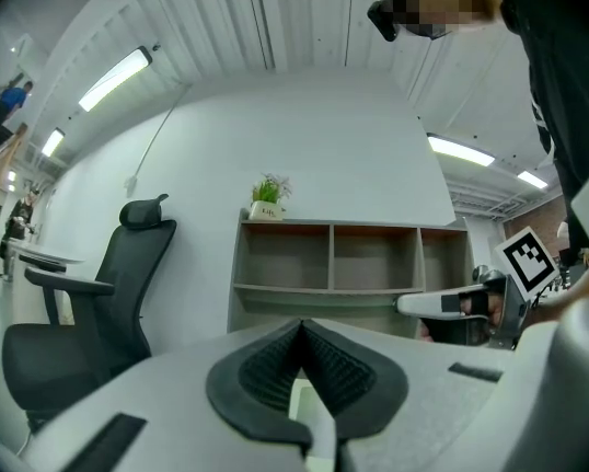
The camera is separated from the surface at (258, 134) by 34.3 inches.
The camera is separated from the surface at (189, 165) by 33.6 inches.
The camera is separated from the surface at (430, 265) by 22.5 inches.
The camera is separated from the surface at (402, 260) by 22.9 inches.
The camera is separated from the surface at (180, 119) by 41.2 inches.
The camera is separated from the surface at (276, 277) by 24.5 inches.
